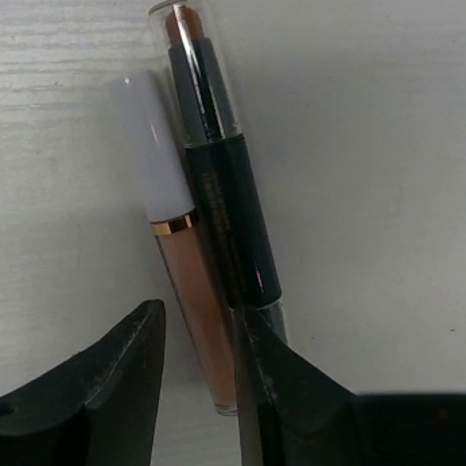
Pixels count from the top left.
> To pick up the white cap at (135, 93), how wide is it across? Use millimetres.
The width of the white cap at (135, 93) is 11 millimetres.
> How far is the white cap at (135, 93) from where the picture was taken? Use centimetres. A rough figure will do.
The distance from the camera to the white cap at (135, 93) is 14 centimetres.
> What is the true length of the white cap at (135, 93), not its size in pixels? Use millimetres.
Lengthwise, the white cap at (135, 93) comes in at around 40 millimetres.
